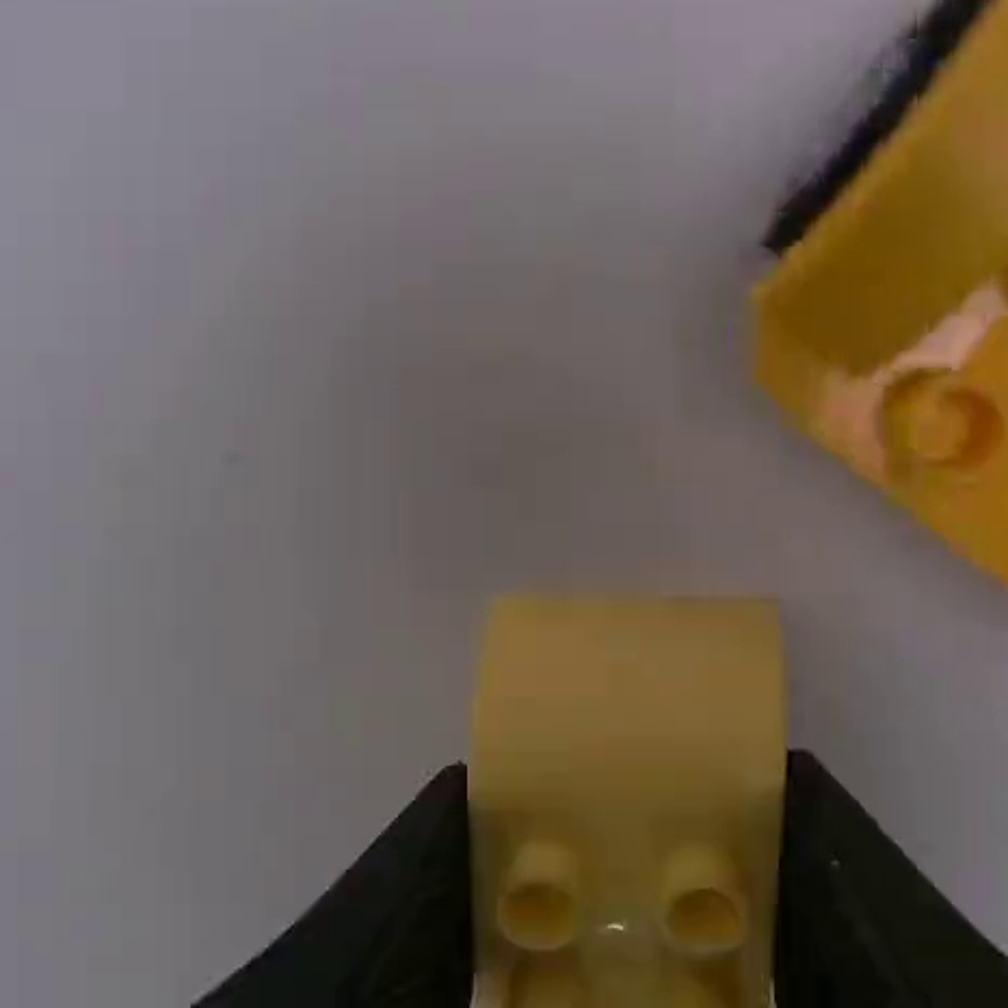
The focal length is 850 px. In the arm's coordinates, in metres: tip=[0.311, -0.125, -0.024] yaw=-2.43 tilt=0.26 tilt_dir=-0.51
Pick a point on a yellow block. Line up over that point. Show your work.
Yellow block: at (628, 717)
Spot straight below the gripper: (628, 803)
Gap right in the image: about 0.001 m
Gap up in the image: about 0.016 m
Image right, in the arm's axes = (cos(yaw), sin(yaw)) = (cos(-2.43), sin(-2.43)) = (-0.757, -0.653)
Image up, in the arm's axes = (-sin(yaw), cos(yaw)) = (0.653, -0.757)
Move = gap right * image right + gap up * image up = 0.001 * (-0.757, -0.653) + 0.016 * (0.653, -0.757) = (0.010, -0.013) m
New position = tip + move = (0.311, -0.125) + (0.010, -0.013) = (0.321, -0.138) m
Distance to move = sqrt(0.010^2 + (-0.013)^2) = 0.016 m
Lined up to begin with (within 0.02 m)? 0.016 < 0.02, so yes
